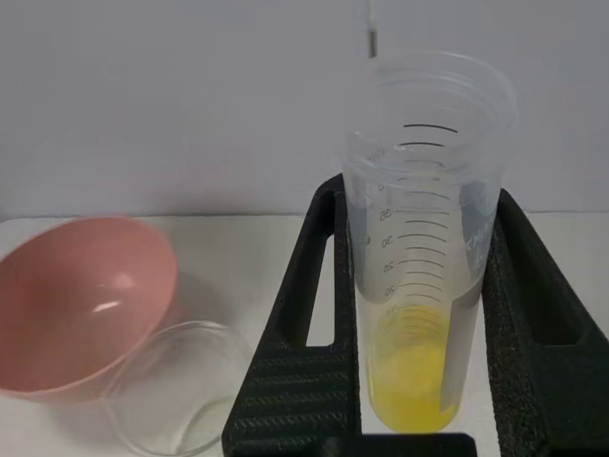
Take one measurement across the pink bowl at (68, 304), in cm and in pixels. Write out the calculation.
Actual size ≈ 12.1 cm
Edges: (10, 253), (124, 357)
Size in the image = sqrt((124 - 10)^2 + (357 - 253)^2) = 154 px
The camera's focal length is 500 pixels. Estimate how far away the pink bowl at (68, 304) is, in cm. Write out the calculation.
Distance from the camera = focal length * actual size / size in the image = 500 * 12.1 / 154 = 39.3 cm
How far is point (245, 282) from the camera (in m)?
0.463
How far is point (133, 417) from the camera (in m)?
0.388
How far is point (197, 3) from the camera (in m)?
0.341
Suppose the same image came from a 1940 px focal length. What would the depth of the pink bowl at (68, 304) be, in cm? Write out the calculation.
Distance from the camera = focal length * actual size / size in the image = 1940 * 12.1 / 154 = 152.4 cm
